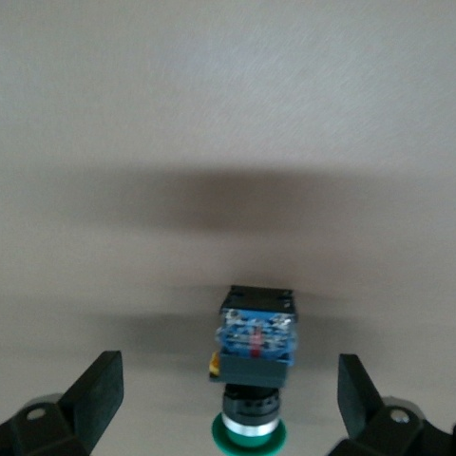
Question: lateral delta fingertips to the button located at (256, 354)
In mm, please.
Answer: Right 10 mm.

